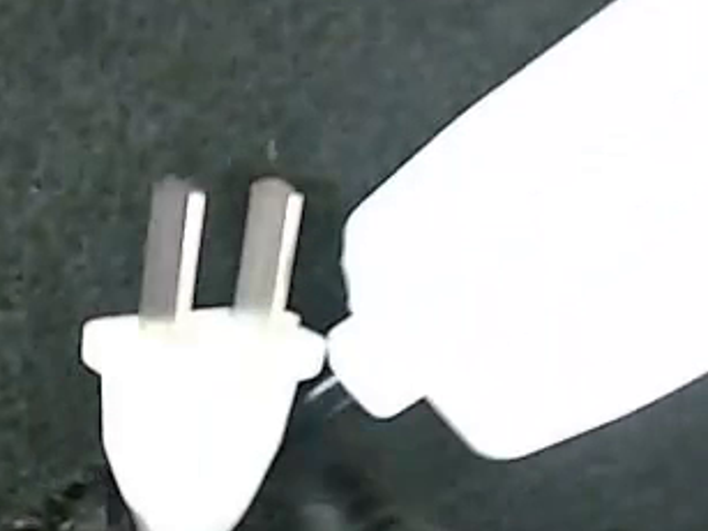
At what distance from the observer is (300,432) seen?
0.122 metres

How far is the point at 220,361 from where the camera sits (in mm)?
100

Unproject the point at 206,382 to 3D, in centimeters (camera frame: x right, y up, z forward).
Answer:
(-1.4, -1.1, 10.0)

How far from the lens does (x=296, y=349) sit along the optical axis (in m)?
0.103

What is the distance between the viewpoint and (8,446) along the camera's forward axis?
0.388 ft

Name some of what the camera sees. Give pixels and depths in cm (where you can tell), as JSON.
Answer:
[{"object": "socket", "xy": [639, 192]}, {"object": "plug", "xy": [192, 412], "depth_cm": 10.1}]

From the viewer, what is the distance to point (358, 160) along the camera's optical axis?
0.111m

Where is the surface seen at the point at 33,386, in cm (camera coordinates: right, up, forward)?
(-3.7, -1.4, 11.6)

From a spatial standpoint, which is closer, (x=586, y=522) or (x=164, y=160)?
(x=164, y=160)

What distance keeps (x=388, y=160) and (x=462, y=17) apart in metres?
0.015

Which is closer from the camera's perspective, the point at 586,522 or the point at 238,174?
the point at 238,174

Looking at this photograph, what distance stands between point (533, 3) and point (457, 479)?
0.054 m

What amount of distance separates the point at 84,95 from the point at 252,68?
0.017 m

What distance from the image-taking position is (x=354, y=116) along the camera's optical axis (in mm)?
109

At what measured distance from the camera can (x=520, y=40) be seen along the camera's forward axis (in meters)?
0.108

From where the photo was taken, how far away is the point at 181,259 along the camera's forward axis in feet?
0.337

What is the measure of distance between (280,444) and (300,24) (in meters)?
0.048
